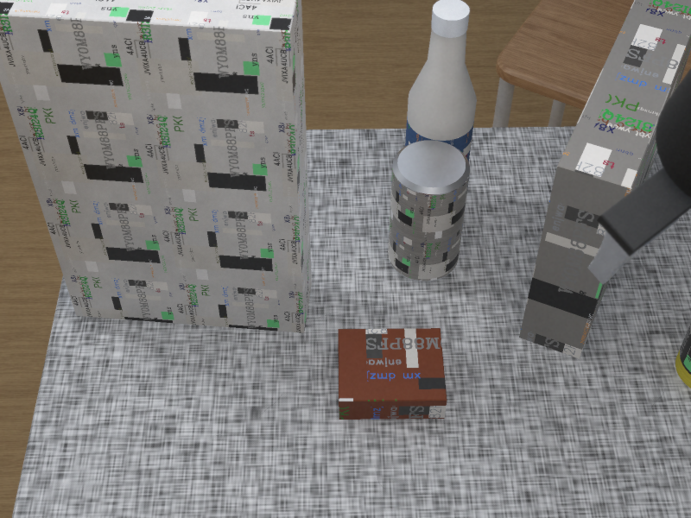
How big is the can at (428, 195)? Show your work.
True size ≈ 13.1 cm
Endpoints: (424, 281), (432, 140)
Size in pixels = √((432 − 424)² + (281 − 140)²) = 141 px
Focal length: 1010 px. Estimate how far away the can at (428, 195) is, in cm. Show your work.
Distance from the camera = focal length × true size ÷ size in pixels = 1010 × 13.1 ÷ 141 = 93.8 cm
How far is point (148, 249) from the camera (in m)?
0.83
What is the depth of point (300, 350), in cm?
88.2
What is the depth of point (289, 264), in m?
0.82
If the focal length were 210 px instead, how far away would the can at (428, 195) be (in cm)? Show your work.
Distance from the camera = focal length × true size ÷ size in pixels = 210 × 13.1 ÷ 141 = 19.5 cm
